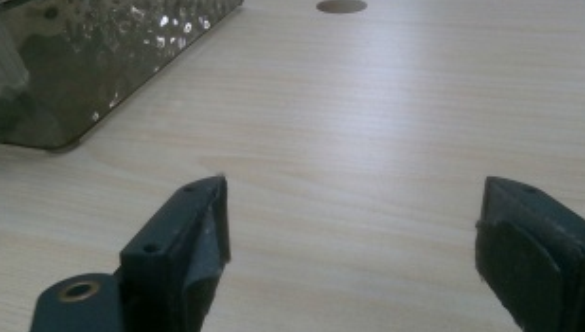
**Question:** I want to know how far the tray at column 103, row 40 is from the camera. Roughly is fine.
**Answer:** around 11 inches

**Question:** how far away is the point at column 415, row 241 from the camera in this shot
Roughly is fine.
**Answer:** around 8 inches

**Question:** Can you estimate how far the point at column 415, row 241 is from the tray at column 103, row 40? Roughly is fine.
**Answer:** around 9 inches

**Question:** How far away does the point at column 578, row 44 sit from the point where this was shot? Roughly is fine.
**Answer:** around 14 inches

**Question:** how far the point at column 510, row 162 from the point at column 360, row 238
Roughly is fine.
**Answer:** around 4 inches

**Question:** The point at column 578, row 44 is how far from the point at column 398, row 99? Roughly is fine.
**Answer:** around 8 inches

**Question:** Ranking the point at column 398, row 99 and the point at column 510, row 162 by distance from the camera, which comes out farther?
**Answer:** the point at column 398, row 99

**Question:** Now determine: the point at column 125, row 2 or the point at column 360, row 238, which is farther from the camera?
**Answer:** the point at column 125, row 2

